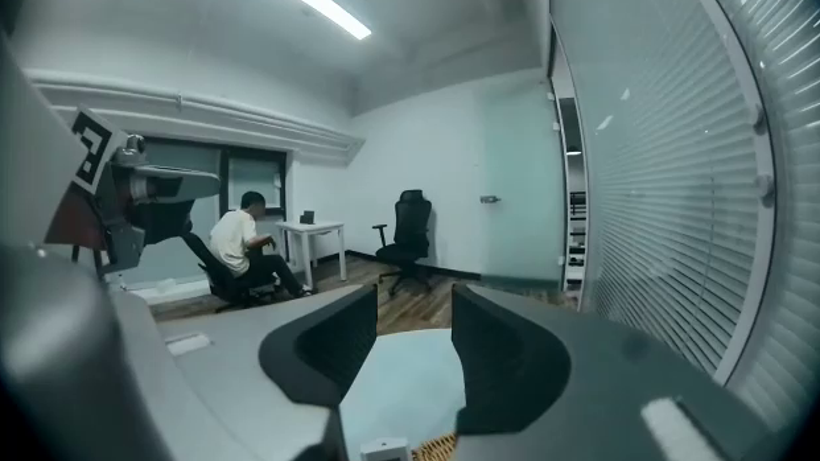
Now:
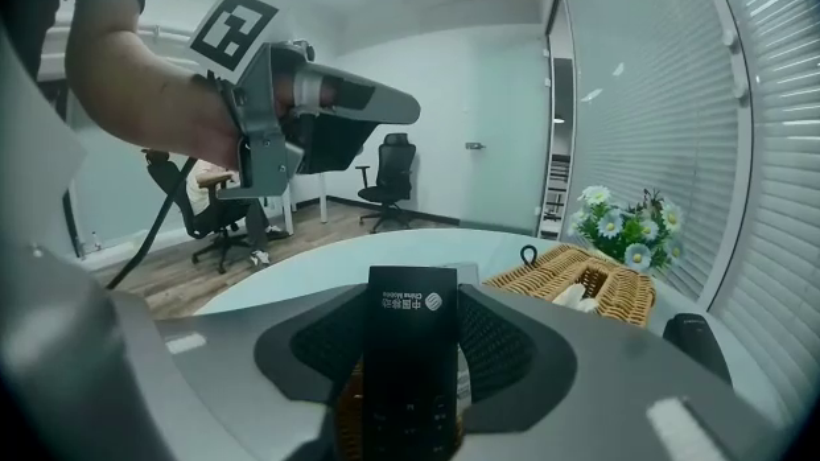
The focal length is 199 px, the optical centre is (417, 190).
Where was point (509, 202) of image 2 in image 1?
[530, 254]
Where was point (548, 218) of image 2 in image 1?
[572, 265]
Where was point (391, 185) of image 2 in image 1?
[408, 243]
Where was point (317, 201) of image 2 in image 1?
[336, 257]
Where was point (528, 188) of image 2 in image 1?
[549, 237]
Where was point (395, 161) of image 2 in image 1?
[411, 219]
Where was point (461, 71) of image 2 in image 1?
[469, 126]
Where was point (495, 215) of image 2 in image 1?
[517, 268]
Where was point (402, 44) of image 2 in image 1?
[410, 103]
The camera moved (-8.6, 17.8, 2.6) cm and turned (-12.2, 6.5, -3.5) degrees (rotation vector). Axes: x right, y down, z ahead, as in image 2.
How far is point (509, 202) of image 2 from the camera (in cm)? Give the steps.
Same point in image 1: (530, 254)
Lens distortion: too large to triangulate
Depth ≈ 217.2 cm
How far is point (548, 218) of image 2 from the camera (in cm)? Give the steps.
Same point in image 1: (572, 265)
Lens distortion: too large to triangulate
Depth ≈ 218.7 cm
